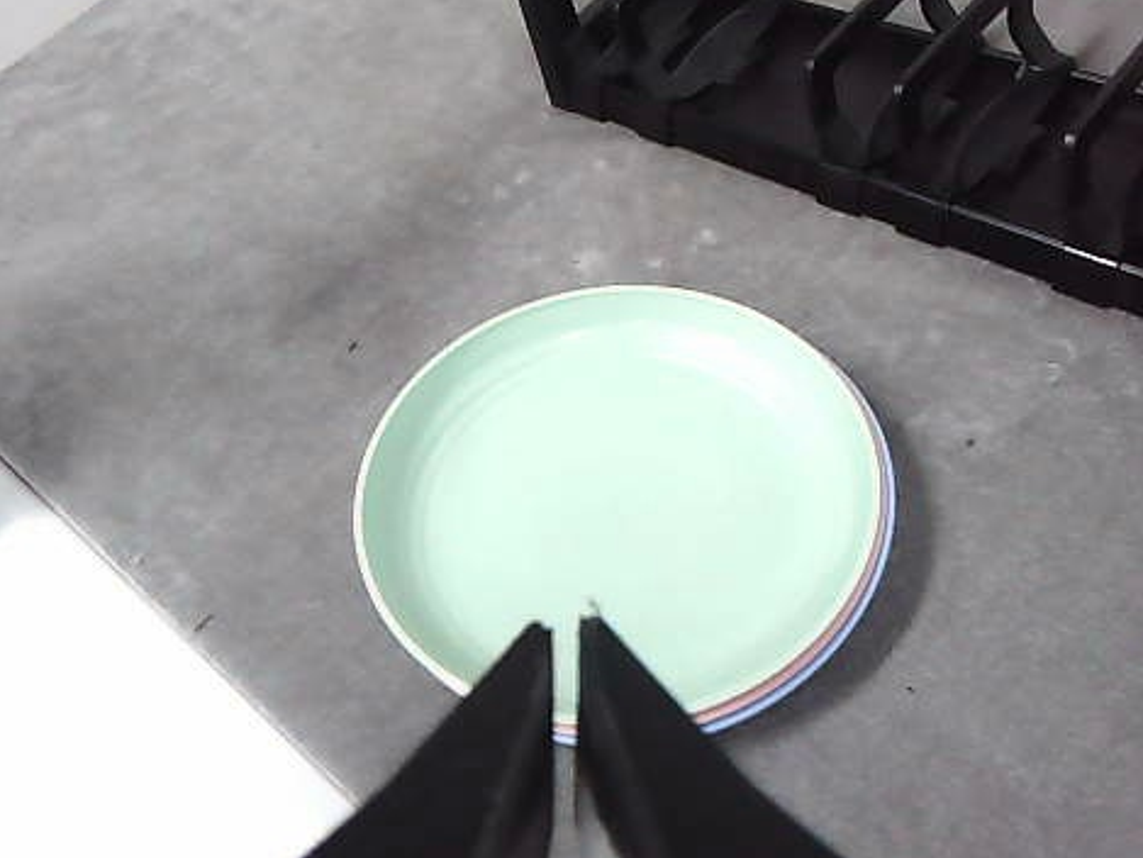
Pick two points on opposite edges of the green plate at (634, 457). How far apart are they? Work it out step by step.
Physical size ≈ 20.7 cm
Edges: (354, 521), (889, 496)
Apparent size = √((889 − 354)² + (521 − 496)²) = 536 px
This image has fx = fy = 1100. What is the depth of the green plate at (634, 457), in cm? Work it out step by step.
Distance = focal length × physical size / apparent size = 1100 × 20.7 / 536 = 42.5 cm
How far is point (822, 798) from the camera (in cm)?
36.8
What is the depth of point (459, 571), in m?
0.442
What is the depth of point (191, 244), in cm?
64.8
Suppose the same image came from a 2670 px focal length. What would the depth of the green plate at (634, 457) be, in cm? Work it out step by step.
Distance = focal length × physical size / apparent size = 2670 × 20.7 / 536 = 103.1 cm
